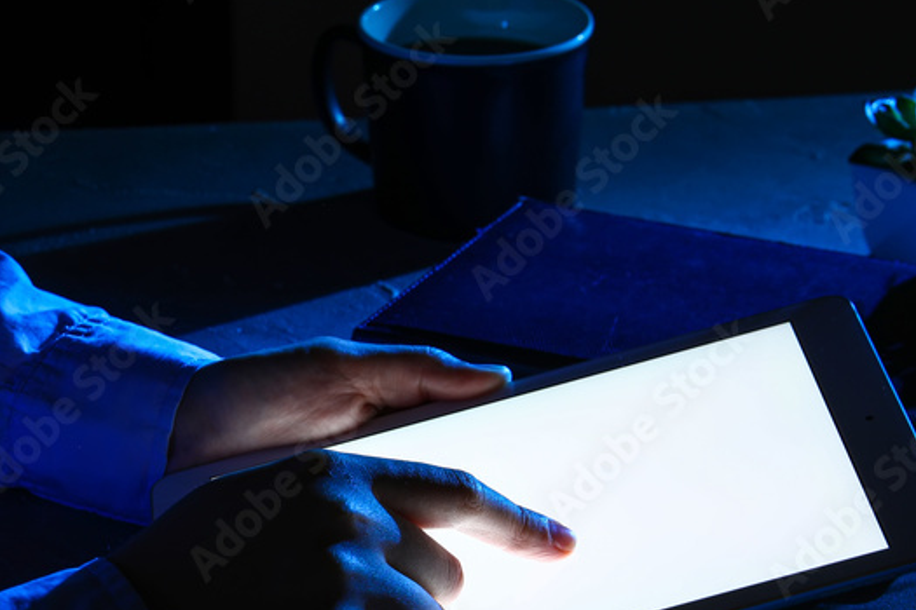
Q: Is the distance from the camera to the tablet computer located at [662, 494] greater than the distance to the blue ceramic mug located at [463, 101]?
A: no
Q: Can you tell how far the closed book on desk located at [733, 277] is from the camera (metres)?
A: about 0.850 m
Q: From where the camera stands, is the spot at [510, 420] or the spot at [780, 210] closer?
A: the spot at [510, 420]
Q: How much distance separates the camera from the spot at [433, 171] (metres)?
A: about 0.937 m
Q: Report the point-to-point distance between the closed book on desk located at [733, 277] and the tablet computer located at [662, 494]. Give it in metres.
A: about 0.167 m
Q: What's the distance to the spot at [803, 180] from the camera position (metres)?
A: about 1.000 m
